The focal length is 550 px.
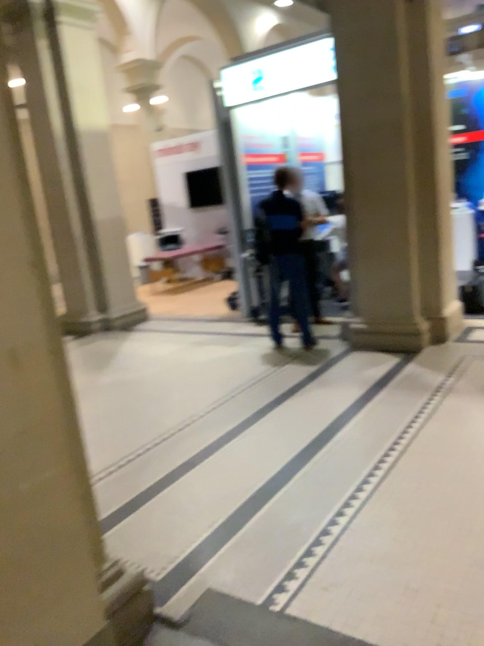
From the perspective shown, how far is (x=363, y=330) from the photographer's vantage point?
4.95 metres

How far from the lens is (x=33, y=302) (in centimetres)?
152

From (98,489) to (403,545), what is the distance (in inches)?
65.2

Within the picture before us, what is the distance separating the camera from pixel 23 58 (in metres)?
1.68

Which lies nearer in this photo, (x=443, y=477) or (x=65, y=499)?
(x=65, y=499)

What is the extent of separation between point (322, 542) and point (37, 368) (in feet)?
4.87

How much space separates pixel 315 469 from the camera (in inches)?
118

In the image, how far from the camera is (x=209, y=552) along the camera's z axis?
2381 mm

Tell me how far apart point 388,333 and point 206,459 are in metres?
2.25

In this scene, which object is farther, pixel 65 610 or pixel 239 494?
pixel 239 494

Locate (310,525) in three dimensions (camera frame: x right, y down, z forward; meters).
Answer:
(0.32, 0.95, 2.49)

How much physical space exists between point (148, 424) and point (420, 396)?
194 cm

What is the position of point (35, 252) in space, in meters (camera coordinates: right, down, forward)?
(-0.58, -0.18, 1.54)

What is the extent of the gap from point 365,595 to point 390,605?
0.10 m

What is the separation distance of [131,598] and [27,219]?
53.6 inches

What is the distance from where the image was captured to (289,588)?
211cm

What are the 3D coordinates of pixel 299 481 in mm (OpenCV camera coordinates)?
(312, 875, 2879)

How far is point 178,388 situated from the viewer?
463 cm

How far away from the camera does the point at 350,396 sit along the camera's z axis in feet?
13.1

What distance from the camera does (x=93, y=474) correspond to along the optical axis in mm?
3213
